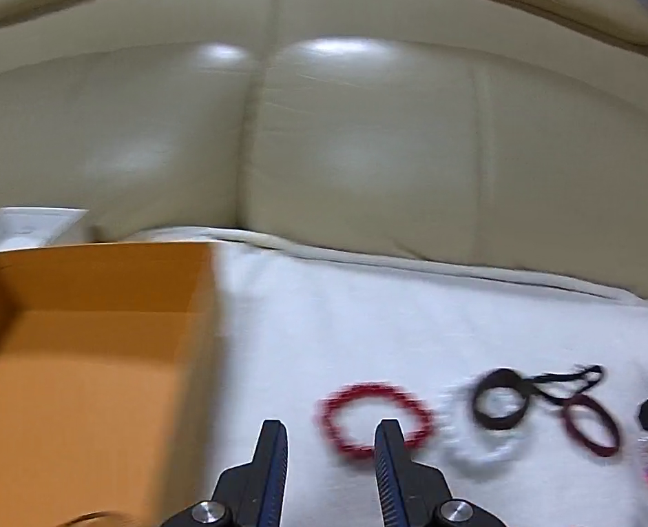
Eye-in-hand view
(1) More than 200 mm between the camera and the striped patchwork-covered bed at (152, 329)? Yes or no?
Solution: no striped patchwork-covered bed visible
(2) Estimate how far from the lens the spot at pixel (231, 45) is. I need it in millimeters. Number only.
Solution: 514
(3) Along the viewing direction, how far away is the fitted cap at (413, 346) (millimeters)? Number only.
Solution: fitted cap not visible
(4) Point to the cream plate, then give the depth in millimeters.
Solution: not in frame
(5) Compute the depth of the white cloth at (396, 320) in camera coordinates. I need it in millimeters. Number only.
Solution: 326
